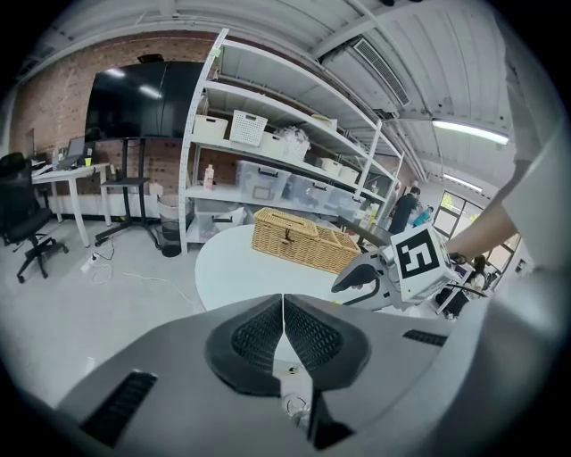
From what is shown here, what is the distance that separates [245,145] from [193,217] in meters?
1.070

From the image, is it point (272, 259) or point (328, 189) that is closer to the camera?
point (272, 259)

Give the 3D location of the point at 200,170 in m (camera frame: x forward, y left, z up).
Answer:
(1.369, 0.984, 0.729)

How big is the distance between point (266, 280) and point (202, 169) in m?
1.661

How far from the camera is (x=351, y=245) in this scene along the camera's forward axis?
39.5cm

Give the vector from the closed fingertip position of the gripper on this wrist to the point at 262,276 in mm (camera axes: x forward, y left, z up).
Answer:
(190, 55, -51)

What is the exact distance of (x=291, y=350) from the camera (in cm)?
16.3

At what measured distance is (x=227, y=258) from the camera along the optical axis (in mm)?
320

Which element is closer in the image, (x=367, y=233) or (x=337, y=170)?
(x=367, y=233)

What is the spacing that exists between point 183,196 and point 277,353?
3.882ft

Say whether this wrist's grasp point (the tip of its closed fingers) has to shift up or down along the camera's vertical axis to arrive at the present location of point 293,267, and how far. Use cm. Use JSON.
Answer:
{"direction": "down", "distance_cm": 4.7}

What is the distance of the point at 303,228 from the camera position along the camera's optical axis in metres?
0.363

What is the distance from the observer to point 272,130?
145.5 cm

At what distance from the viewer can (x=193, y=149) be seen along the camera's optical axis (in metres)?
1.212

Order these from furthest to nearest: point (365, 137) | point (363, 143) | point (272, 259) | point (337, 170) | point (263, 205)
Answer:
point (363, 143)
point (365, 137)
point (337, 170)
point (263, 205)
point (272, 259)

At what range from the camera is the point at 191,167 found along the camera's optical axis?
51.19 inches

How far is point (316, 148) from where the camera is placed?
5.968ft

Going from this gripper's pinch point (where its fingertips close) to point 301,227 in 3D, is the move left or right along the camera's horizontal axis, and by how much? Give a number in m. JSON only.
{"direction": "right", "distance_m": 0.042}

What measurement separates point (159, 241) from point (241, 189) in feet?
3.206

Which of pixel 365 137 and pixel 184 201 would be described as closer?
pixel 184 201

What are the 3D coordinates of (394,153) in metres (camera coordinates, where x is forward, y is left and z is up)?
(1.747, -1.940, 1.348)

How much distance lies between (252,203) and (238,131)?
60.2 cm

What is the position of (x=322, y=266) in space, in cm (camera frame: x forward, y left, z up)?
(37.9, -11.5, -10.4)

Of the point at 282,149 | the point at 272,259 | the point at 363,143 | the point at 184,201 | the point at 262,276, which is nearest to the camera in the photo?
the point at 262,276

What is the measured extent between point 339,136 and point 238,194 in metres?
1.187

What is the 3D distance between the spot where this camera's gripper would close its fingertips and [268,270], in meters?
0.225

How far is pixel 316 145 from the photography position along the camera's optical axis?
175.6 centimetres
